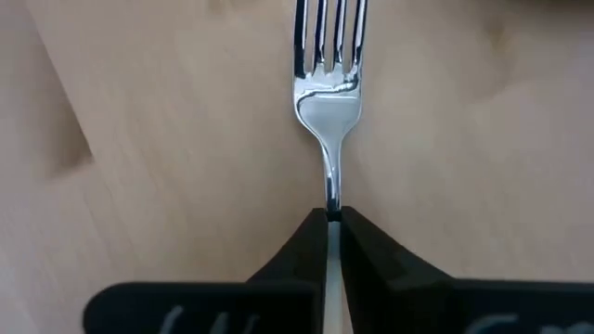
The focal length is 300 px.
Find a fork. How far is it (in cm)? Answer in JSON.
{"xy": [327, 92], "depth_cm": 11.6}
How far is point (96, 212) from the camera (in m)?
0.124
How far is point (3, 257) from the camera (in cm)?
12.3
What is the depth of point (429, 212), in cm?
12.3
